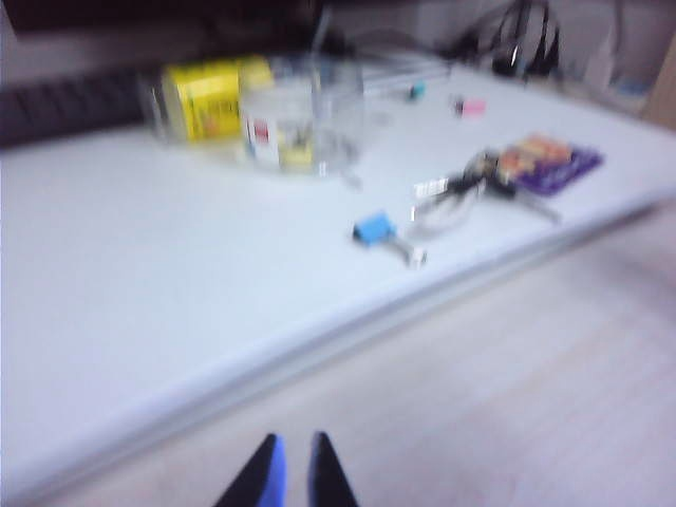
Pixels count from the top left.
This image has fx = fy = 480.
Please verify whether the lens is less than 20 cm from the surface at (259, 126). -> No
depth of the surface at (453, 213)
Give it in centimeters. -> 33.2 cm
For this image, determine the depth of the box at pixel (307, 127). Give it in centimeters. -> 35.6 cm
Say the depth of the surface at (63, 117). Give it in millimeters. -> 410 mm
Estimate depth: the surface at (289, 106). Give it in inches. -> 13.7 in
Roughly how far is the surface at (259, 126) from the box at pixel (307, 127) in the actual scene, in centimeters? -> 3.7 cm
